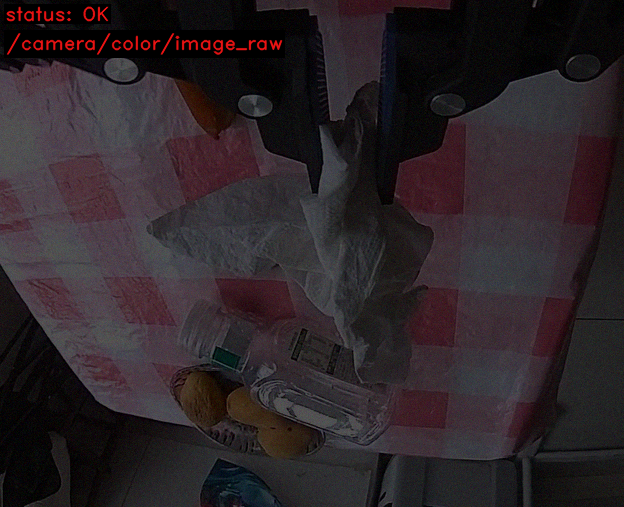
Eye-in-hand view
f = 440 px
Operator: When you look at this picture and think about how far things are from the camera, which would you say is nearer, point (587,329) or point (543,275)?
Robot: point (543,275)
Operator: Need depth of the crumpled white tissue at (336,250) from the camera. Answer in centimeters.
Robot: 12.8
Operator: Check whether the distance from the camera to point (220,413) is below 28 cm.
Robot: No.
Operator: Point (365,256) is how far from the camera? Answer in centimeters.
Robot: 13.0
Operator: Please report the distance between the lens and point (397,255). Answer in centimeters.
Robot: 13.6
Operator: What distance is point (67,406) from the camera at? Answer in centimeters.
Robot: 124.1
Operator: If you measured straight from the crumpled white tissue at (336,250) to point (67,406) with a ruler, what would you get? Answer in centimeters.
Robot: 147.4
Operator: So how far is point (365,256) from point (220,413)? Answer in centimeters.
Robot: 30.8
